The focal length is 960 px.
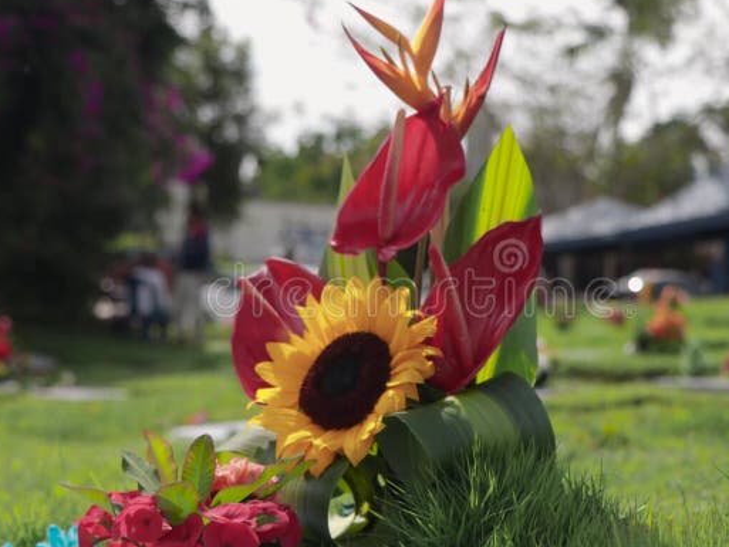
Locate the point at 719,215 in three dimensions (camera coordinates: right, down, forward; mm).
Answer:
(8170, -1342, 21647)

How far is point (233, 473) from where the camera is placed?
2099 mm

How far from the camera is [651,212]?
23956mm

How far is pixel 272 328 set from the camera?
7.89 feet

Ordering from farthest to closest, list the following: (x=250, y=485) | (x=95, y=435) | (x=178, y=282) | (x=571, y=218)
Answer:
1. (x=571, y=218)
2. (x=178, y=282)
3. (x=95, y=435)
4. (x=250, y=485)

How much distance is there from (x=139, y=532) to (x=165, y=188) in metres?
13.6

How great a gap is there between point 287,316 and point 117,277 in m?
14.0

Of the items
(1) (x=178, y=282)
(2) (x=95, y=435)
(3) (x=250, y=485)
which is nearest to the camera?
(3) (x=250, y=485)

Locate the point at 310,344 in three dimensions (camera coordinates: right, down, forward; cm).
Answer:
(-12, 16, 217)

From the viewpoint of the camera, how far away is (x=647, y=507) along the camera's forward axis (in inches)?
83.6

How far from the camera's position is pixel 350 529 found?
2.18 m

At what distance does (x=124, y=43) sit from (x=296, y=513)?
12614 mm

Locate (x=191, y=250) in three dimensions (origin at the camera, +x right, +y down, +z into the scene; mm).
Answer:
(-2659, -349, 14954)

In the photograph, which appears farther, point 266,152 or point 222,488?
point 266,152

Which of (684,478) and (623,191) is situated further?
(623,191)

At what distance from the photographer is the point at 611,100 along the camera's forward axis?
31.0m

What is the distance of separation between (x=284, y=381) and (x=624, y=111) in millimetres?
30755

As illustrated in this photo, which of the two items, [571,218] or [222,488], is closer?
[222,488]

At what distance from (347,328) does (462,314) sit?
0.26m

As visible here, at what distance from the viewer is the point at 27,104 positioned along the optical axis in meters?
13.8

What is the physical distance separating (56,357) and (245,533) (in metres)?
11.1

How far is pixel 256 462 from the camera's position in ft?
7.56

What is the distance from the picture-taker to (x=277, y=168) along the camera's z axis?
5476cm
